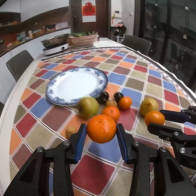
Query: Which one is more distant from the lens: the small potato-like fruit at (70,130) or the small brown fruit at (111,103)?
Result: small brown fruit
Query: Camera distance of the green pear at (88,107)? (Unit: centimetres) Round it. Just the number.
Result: 19
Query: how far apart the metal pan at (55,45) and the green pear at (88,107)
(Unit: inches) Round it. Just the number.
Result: 28
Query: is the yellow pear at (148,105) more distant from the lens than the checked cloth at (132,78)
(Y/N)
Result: N
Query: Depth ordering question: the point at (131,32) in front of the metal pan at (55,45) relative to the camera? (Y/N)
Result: N
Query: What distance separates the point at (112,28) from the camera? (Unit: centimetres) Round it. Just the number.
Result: 173
